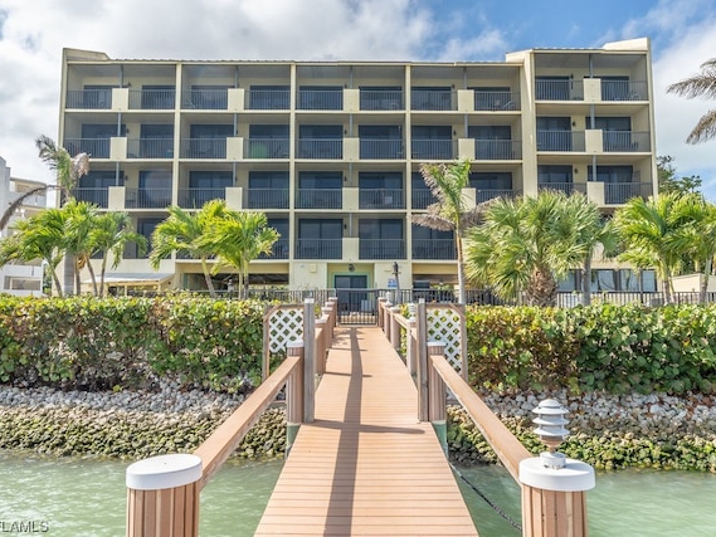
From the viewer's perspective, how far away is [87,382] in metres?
10.4

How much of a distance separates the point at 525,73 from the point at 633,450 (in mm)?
21436

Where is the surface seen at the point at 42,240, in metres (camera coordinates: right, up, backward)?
(-9.55, 0.84, -14.66)

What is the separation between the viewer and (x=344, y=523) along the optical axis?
340 cm

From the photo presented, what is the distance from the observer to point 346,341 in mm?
12642

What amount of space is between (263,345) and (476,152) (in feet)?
62.5

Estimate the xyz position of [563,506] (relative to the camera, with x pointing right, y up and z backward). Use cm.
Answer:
(85, -98, -195)

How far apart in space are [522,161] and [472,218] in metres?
6.92

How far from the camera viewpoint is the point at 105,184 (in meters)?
25.4

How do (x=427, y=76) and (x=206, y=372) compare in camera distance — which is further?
(x=427, y=76)

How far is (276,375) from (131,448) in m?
5.49

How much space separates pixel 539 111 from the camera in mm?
24501

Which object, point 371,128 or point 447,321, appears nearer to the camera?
point 447,321

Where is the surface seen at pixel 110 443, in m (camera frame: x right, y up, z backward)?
(-4.32, -3.05, -8.42)

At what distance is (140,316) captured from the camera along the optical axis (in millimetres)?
9890

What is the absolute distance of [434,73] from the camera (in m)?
25.2

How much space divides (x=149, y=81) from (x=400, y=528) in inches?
1103

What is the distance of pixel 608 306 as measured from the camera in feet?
29.2

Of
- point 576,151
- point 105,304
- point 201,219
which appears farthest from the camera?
point 576,151

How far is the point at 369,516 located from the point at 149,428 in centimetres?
672

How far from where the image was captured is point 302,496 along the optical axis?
3811 mm

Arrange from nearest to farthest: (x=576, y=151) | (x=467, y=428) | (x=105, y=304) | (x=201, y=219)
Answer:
1. (x=467, y=428)
2. (x=105, y=304)
3. (x=201, y=219)
4. (x=576, y=151)

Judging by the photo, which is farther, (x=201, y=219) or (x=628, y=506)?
(x=201, y=219)
